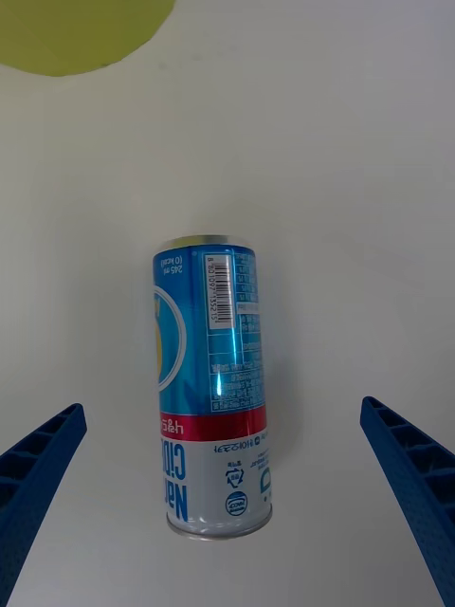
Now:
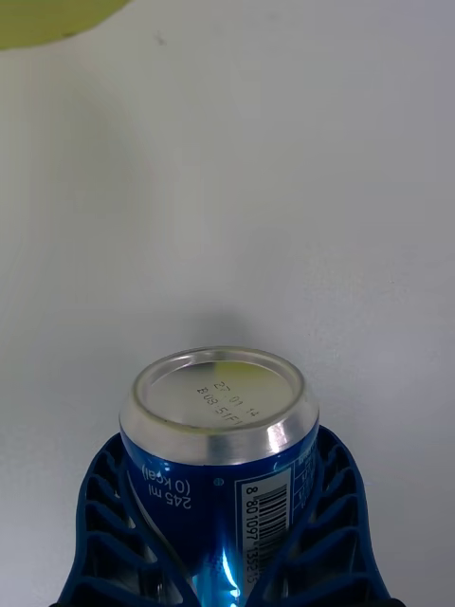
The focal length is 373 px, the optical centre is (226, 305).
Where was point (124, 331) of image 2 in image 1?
[138, 247]
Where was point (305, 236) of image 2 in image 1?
[263, 176]
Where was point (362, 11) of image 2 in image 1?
[290, 37]
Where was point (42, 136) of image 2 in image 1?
[82, 121]
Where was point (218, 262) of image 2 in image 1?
[203, 196]
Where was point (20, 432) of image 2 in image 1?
[61, 324]
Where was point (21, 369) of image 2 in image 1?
[63, 278]
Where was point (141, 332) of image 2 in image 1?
[150, 246]
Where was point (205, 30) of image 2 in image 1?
[189, 52]
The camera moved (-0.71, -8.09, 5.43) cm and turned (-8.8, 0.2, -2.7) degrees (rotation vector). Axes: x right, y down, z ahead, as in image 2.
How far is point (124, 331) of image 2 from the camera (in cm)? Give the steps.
Match in image 1: (138, 247)
Lens distortion: small
With the camera's turn undone = (138, 247) rotated by (8.8, -0.2, 2.7) degrees = (138, 182)
Parallax in y = 182 − 331 = -149 px
Pixels from centre = 182 − 305 = -123 px
Depth = (focal length × move down − pixels from centre × move ahead) ÷ parallax = (373 × (-8.09) − (-123) × 5.43) ÷ (-149) = (-3017.57 − (-667.89)) ÷ (-149) = -2349.68 ÷ (-149) = 15.8 cm
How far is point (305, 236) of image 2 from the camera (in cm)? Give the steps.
Match in image 1: (263, 176)
Lens distortion: small
With the camera's turn undone = (263, 176) rotated by (8.8, -0.2, 2.7) degrees = (272, 110)
Parallax in y = 110 − 236 = -126 px
Pixels from centre = 110 − 305 = -195 px
Depth = (focal length × move down − pixels from centre × move ahead) ÷ parallax = (373 × (-8.09) − (-195) × 5.43) ÷ (-126) = (-3017.57 − (-1058.85)) ÷ (-126) = -1958.72 ÷ (-126) = 15.5 cm
